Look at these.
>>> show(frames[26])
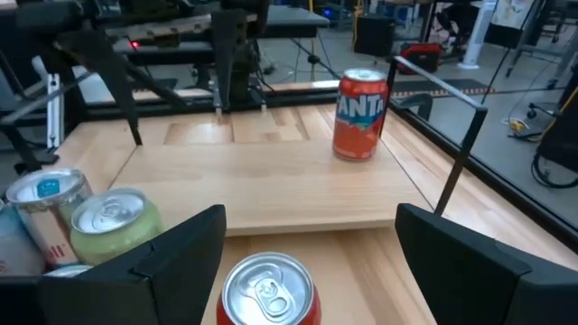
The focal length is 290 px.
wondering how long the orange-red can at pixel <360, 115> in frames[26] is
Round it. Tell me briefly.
Maybe 13cm.
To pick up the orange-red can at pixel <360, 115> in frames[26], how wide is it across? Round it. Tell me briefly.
The orange-red can at pixel <360, 115> in frames[26]: about 7cm.
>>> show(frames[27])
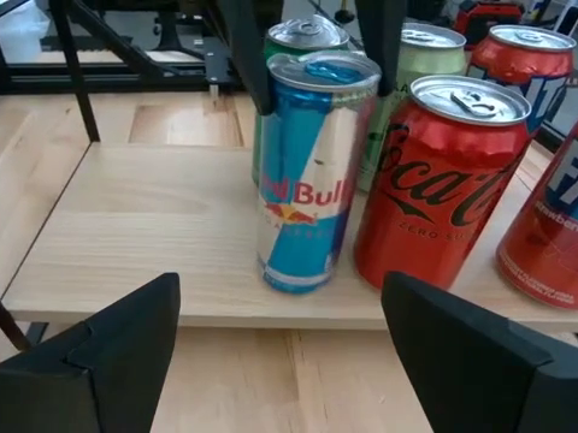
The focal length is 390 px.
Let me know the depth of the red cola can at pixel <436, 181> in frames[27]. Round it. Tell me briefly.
Somewhere near 19cm.
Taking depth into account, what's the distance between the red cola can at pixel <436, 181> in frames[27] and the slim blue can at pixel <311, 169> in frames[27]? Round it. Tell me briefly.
About 6cm apart.
